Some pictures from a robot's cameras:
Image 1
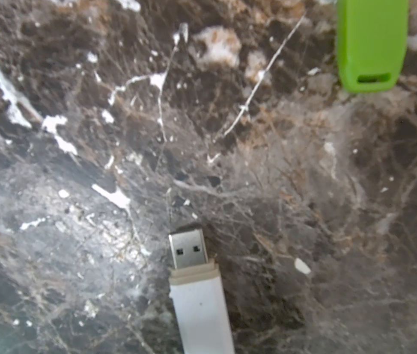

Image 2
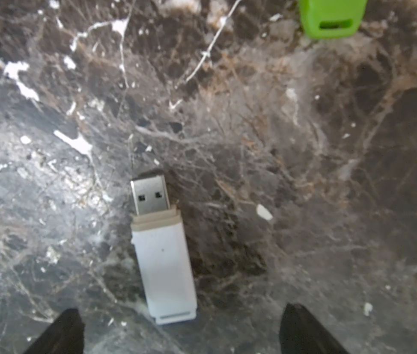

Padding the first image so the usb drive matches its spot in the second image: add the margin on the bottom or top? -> Bottom
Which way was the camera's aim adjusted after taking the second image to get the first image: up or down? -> Up
